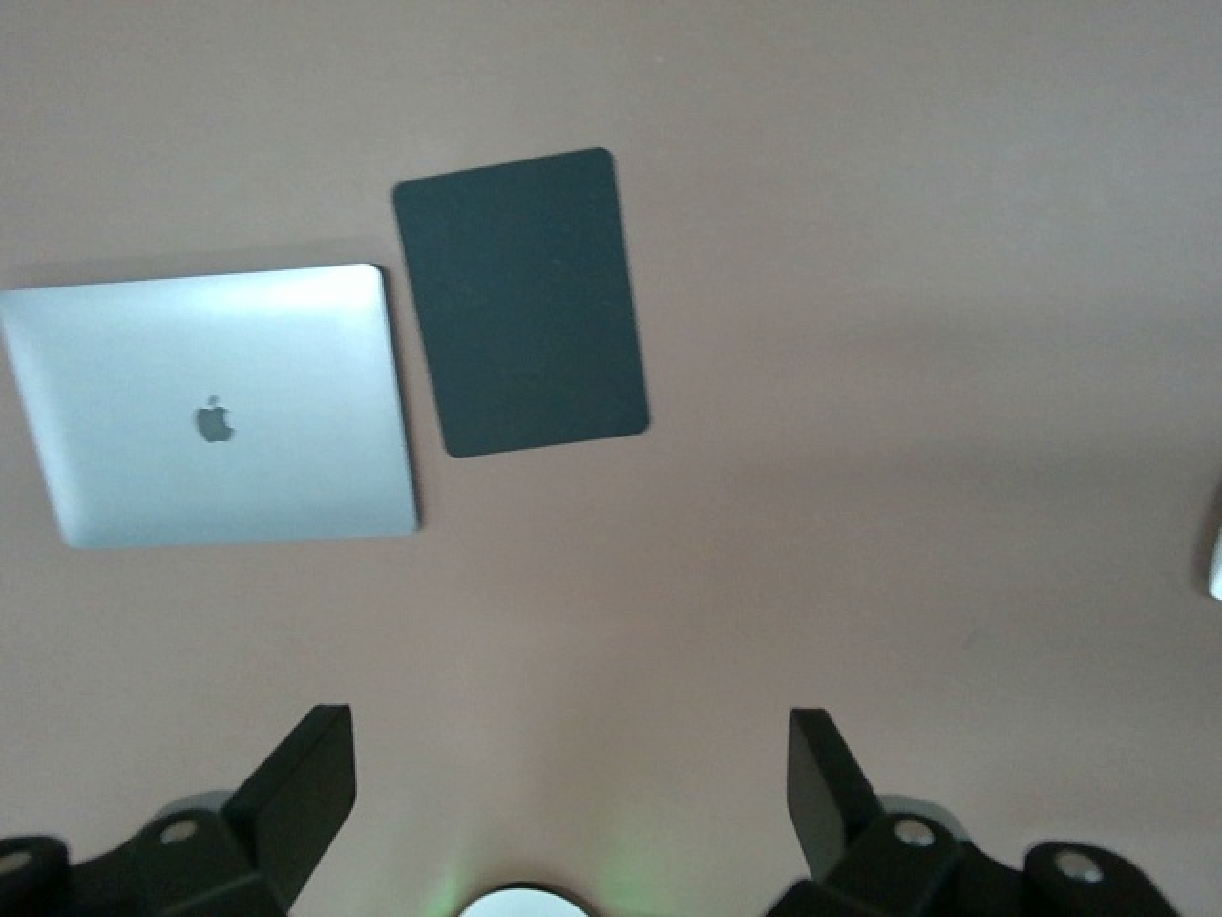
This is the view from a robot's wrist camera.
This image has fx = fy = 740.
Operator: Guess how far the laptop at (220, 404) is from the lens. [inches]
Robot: About 22.6 inches.
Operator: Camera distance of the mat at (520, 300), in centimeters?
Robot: About 54.9 centimeters.
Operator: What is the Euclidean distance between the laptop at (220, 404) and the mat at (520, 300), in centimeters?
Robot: About 25.1 centimeters.
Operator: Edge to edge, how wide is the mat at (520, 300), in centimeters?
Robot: About 16.1 centimeters.
